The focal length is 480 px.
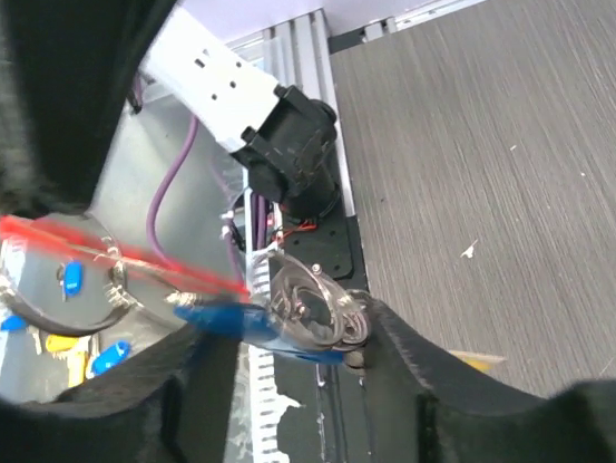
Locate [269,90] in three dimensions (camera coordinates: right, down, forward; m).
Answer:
(-0.032, -0.116, 0.403)

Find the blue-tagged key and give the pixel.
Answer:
[226,319]

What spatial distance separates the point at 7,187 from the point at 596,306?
0.43 m

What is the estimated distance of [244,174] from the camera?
591 mm

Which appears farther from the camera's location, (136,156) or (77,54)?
(136,156)

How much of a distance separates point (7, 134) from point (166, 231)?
544 millimetres

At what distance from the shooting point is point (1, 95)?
6.1cm

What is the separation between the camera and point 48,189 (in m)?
0.07

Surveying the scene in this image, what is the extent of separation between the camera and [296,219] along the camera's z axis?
0.51 meters

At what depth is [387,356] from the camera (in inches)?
4.10

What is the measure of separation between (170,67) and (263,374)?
28.5cm

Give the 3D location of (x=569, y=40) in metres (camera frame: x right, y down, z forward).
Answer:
(0.281, -0.204, 0.520)

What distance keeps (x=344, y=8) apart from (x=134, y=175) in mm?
370

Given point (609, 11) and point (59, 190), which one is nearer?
point (59, 190)

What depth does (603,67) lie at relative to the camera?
1.614 feet

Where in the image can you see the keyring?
[315,300]

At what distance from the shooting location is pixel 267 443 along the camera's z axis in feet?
1.41

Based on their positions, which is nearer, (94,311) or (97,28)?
(97,28)

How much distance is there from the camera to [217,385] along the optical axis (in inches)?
4.52
